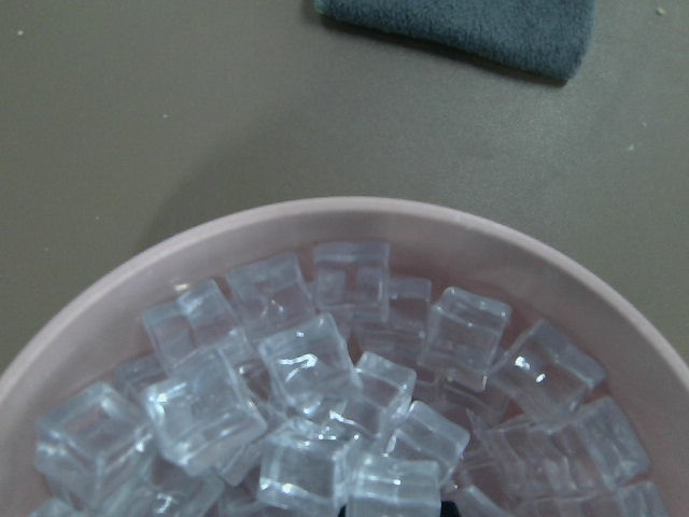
The distance between the camera and the spot at pixel column 333, row 246 comes out to 7.0 inches.
Of the spot at pixel column 416, row 259 and the spot at pixel column 415, row 333, the one sitting further away is the spot at pixel column 416, row 259.
Measured from the camera, the spot at pixel column 270, row 203 is 8.6 inches away.
Between the spot at pixel column 128, row 113 and the spot at pixel column 198, row 419, the one that lies farther from the camera is the spot at pixel column 128, row 113.
